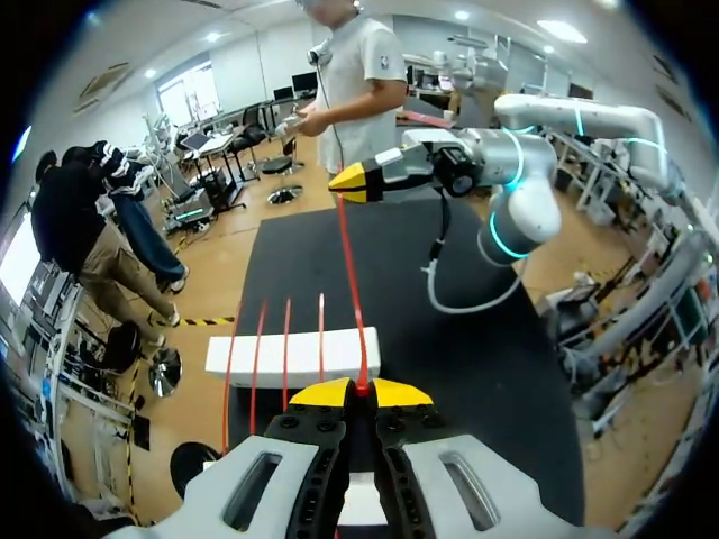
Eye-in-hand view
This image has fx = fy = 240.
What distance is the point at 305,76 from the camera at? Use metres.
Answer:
2.92 m
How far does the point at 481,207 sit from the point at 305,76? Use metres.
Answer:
3.63 m
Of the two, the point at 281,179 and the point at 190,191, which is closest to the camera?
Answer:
The point at 190,191
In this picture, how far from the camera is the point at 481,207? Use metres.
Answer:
2.00 m
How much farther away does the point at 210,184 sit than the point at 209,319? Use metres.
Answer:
0.61 m
